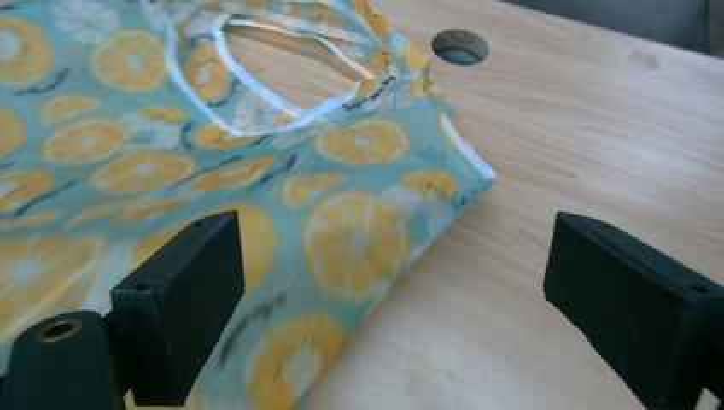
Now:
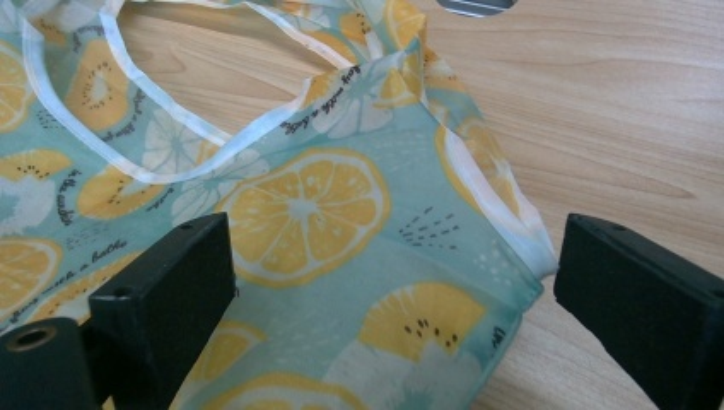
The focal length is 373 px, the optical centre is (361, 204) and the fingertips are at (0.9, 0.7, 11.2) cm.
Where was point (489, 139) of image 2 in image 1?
[462, 129]
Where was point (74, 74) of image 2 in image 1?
[184, 64]
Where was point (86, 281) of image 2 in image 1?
[215, 175]
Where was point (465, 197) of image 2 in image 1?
[451, 144]
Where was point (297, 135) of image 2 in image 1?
[353, 111]
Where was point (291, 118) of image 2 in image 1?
[348, 102]
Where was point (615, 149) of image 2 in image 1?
[534, 147]
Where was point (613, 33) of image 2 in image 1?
[541, 85]
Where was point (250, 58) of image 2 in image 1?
[309, 70]
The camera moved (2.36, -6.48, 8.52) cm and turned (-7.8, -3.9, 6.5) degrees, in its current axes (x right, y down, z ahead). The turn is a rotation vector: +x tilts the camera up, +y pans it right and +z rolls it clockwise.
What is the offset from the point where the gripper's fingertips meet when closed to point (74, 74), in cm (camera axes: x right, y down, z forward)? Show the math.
In image 1: (184, 64)
Lens distortion: small
Without the rotation = (184, 64) rotated by (7.8, 3.9, -6.5) degrees = (187, 29)
Parallax in x = 187 - 74 = 113 px
Pixels from centre = 187 - 361 = -174 px
Depth = (focal length * move right - pixels from centre * move ahead) / parallax = (373 * 2.36 - (-174) * 8.52) / 113 = (880.28 - (-1482.48)) / 113 = 2362.76 / 113 = 20.9 cm
Right of the camera ~ -16.3 cm
Down from the camera ~ -7.4 cm
Offset = (right, down, depth) - fingertips = (-16.3, -7.4, 20.9) - (0.9, 0.7, 11.2) = (-17.2, -8.1, 9.7) cm
Is that point where the fingertips would close? no
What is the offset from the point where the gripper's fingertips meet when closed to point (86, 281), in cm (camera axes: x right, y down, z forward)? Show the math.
In image 1: (215, 175)
Lens distortion: small
Without the rotation = (215, 175) rotated by (7.8, 3.9, -6.5) degrees = (236, 140)
Parallax in x = 236 - 86 = 150 px
Pixels from centre = 236 - 361 = -125 px
Depth = (focal length * move right - pixels from centre * move ahead) / parallax = (373 * 2.36 - (-125) * 8.52) / 150 = (880.28 - (-1065)) / 150 = 1945.28 / 150 = 13.0 cm
Right of the camera = (x - centre x) * depth / focal length = (86 - 361) * 13.0 / 373 = -9.6 cm
Down from the camera = (y - centre y) * depth / focal length = (281 - 204) * 13.0 / 373 = 2.7 cm
Offset = (right, down, depth) - fingertips = (-9.6, 2.7, 13.0) - (0.9, 0.7, 11.2) = (-10.5, 2.0, 1.8) cm
Is that point where the fingertips would close? no
